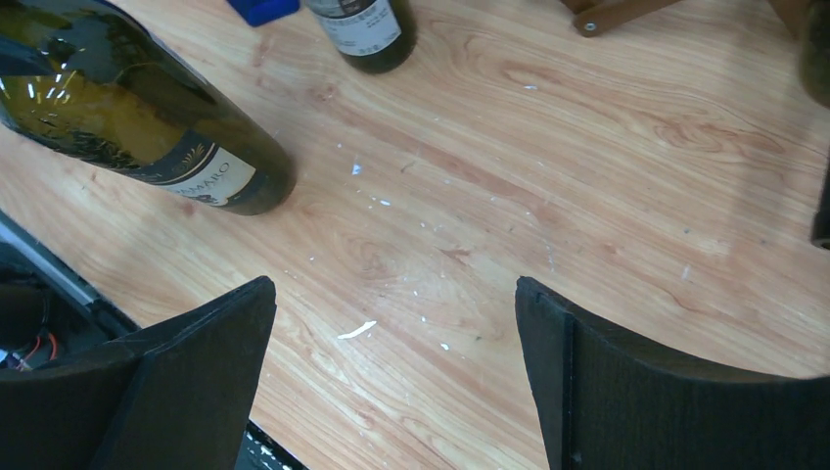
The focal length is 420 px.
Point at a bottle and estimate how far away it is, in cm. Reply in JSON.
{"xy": [105, 98], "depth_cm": 20.0}
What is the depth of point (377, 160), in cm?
36.4
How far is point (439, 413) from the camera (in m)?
0.311
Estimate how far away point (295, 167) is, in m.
0.382
